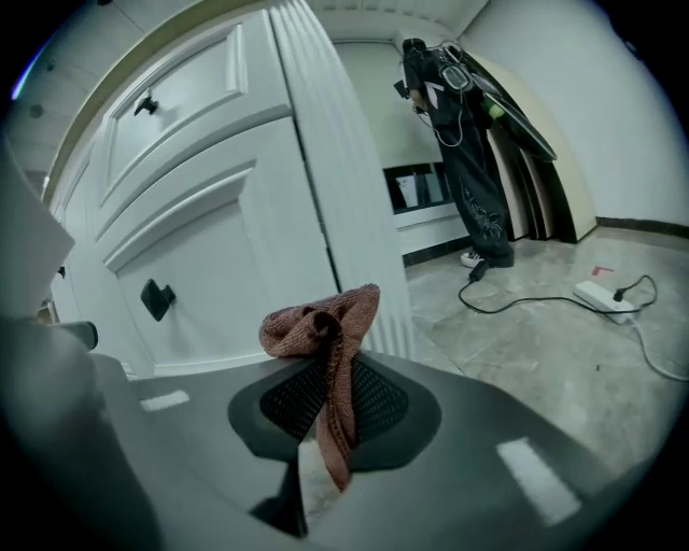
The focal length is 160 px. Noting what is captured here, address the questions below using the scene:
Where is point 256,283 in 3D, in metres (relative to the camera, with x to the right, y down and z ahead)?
(-0.063, 0.010, 0.110)

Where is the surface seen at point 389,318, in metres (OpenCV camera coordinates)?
(0.036, 0.038, 0.123)

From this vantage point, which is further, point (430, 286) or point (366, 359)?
point (430, 286)

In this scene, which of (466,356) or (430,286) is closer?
(466,356)

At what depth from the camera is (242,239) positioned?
103 mm

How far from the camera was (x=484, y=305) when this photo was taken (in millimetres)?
453

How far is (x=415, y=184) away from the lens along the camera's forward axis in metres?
1.283

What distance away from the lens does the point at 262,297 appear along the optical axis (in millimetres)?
112

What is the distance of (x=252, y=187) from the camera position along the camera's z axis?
9.5 centimetres

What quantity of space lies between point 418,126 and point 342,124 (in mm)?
1821

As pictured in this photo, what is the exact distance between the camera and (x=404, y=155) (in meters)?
1.220

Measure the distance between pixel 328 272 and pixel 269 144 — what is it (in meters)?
0.099

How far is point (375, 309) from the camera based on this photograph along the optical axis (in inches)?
3.95

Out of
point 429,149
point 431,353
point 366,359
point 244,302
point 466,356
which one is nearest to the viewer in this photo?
point 366,359

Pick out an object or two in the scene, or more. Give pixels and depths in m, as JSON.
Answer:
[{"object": "cloth", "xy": [323, 324], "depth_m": 0.090}]

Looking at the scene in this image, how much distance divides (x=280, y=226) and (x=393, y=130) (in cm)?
171.3

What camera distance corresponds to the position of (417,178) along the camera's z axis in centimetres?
128.0

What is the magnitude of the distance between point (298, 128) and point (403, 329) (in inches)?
6.82
